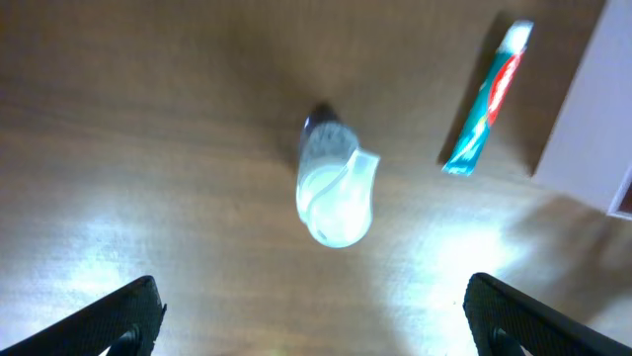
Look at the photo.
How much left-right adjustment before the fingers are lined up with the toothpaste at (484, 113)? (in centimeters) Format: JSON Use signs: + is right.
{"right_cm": 16.2}
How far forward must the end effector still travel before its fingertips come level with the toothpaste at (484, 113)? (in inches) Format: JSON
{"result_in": 9.2}
